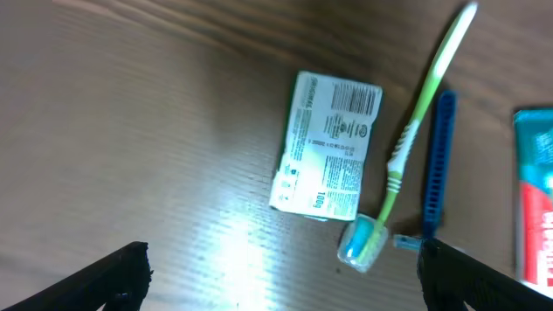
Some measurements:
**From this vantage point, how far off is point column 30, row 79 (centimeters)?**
~19.1 cm

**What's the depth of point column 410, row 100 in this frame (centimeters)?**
~19.7 cm

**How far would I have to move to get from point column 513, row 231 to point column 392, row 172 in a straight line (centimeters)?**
~11.2 cm

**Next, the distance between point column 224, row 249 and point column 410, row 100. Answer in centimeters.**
~17.1 cm

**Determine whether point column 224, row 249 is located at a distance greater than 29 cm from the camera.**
no

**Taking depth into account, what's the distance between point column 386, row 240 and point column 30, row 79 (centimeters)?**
~27.5 cm

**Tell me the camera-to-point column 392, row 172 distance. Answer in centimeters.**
~19.4 cm

